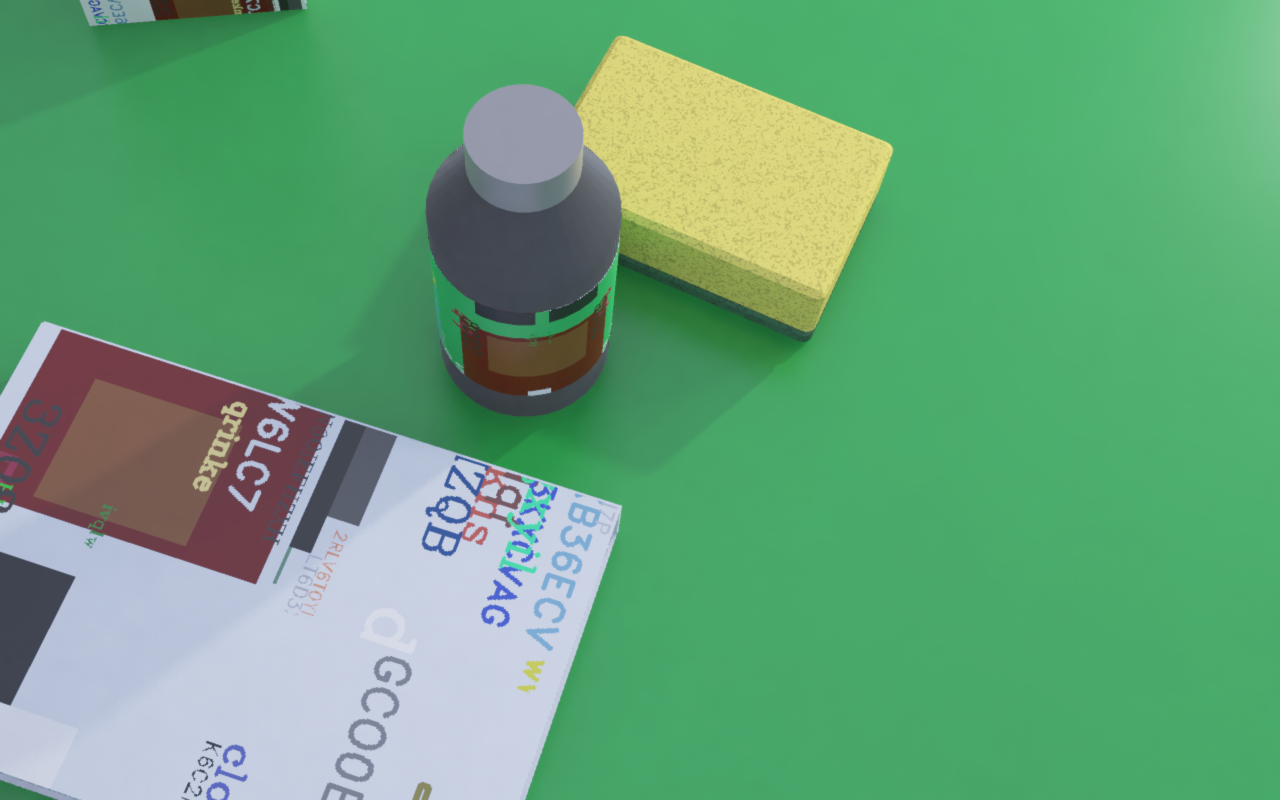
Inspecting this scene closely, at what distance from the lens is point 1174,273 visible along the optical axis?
20.25 inches

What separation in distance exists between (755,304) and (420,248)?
0.358 ft

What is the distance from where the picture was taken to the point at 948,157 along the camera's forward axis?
0.53 metres

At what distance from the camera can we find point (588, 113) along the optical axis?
1.605 ft

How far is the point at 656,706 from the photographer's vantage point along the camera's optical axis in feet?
1.45

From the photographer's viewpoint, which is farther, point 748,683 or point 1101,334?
point 1101,334

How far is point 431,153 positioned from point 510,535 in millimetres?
146

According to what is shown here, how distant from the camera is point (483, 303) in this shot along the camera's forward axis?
1.367 ft

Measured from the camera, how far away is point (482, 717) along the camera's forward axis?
0.42 metres

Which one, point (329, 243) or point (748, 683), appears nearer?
point (748, 683)

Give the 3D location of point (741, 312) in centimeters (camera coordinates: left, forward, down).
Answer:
(-3.2, 49.3, -2.8)

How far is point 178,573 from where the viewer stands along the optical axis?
428 mm

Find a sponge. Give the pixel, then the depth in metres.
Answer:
[729,185], 0.481 metres

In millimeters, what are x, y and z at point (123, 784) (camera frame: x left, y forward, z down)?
(134, 403, 99)

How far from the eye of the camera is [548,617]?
429 millimetres

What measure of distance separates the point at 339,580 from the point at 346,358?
8.2 centimetres

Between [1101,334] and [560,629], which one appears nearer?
[560,629]

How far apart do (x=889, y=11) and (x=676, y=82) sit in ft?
0.34
